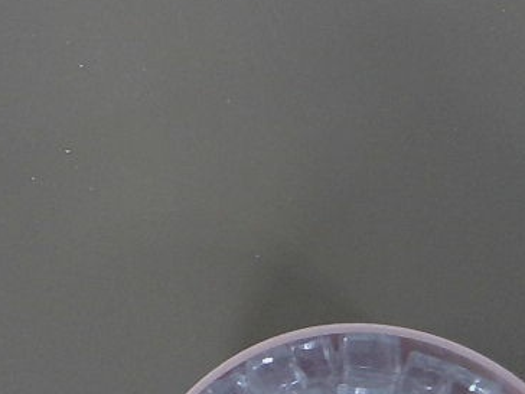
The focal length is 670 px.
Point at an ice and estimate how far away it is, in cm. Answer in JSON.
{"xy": [276, 377], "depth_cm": 29.5}
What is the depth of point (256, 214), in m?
0.368
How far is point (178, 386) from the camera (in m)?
0.365
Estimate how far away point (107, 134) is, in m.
0.377
